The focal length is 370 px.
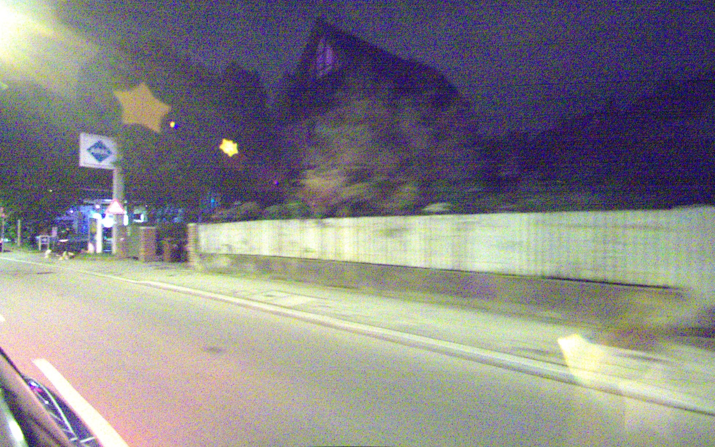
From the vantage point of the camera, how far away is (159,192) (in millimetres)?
21937

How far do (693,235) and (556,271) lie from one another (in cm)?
156

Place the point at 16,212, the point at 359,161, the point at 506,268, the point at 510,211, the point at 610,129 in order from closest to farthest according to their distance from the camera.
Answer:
the point at 506,268, the point at 510,211, the point at 359,161, the point at 16,212, the point at 610,129

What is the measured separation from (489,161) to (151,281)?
9.33 meters

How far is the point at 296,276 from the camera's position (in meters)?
9.20

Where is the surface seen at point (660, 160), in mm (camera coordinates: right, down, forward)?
(9473, -1832, 11395)

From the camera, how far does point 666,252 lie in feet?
15.1

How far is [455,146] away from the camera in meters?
8.10

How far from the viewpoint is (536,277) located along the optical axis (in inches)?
219

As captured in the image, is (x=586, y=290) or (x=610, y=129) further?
(x=610, y=129)

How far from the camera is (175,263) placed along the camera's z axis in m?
16.6

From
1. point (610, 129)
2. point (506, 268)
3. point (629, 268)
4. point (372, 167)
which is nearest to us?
point (629, 268)

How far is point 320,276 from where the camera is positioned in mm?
8534

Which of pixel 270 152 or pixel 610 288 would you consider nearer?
pixel 610 288

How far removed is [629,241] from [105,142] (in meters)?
23.2

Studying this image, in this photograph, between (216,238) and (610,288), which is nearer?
(610,288)

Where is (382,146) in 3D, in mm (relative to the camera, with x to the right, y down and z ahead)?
(686, -1679, 8464)

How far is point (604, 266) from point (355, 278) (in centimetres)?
444

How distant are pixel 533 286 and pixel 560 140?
94.7ft

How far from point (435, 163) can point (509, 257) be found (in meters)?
3.24

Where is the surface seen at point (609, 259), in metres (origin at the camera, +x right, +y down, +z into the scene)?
(3.57, 0.50, 5.16)

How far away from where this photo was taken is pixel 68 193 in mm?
28329

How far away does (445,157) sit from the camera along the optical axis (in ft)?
27.6
